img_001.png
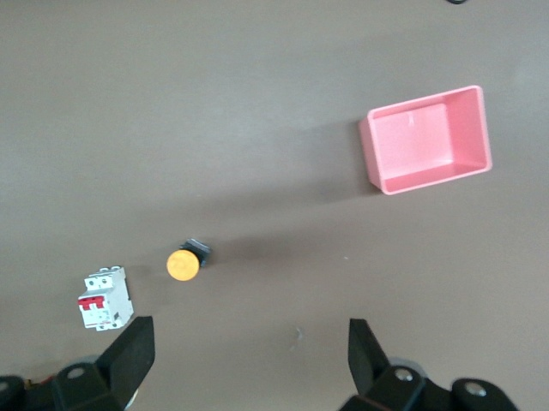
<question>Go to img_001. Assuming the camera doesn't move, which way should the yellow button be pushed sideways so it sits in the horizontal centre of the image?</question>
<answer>right</answer>
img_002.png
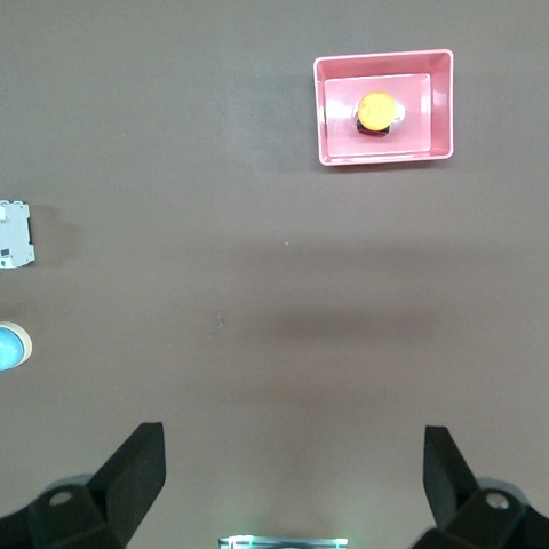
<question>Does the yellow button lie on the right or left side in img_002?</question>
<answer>right</answer>
